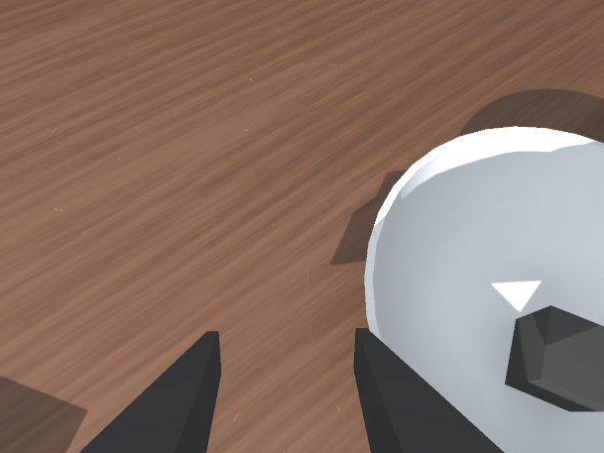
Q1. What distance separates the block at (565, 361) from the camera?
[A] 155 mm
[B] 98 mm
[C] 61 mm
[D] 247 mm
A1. A

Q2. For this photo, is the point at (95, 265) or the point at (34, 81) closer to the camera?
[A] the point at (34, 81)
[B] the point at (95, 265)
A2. B

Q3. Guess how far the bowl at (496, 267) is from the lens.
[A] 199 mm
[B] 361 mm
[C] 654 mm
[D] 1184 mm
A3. A

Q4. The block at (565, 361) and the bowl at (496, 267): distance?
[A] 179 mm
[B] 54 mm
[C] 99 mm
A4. B

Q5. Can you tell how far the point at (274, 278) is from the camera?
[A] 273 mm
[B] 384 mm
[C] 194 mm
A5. C

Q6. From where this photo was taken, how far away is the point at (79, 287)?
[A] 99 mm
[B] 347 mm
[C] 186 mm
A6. C

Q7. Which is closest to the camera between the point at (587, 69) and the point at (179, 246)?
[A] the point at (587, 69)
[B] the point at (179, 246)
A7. B

